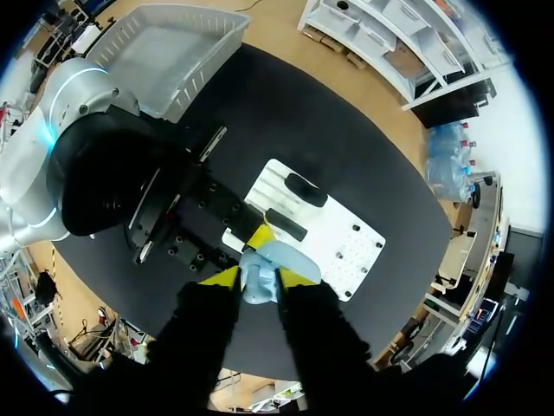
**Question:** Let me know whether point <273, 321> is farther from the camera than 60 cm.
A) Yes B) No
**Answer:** B

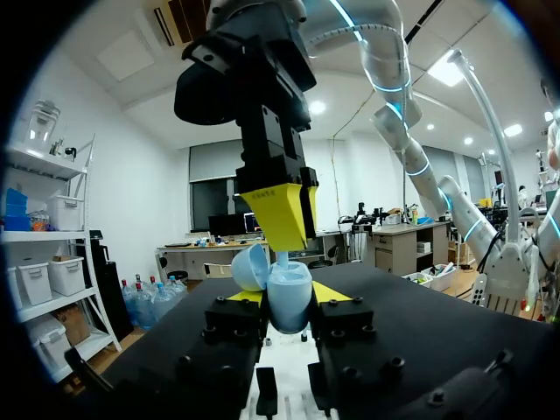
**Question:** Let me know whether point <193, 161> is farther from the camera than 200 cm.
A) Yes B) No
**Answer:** A

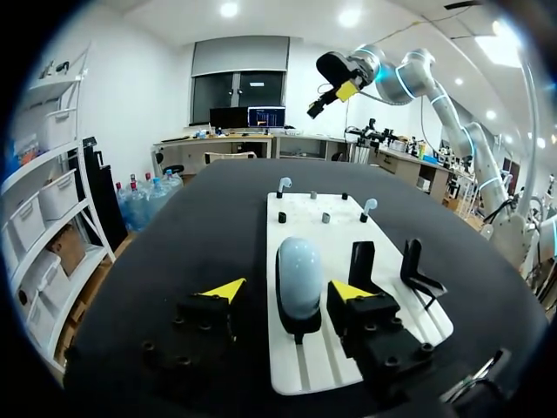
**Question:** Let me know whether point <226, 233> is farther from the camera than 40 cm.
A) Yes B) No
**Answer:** B

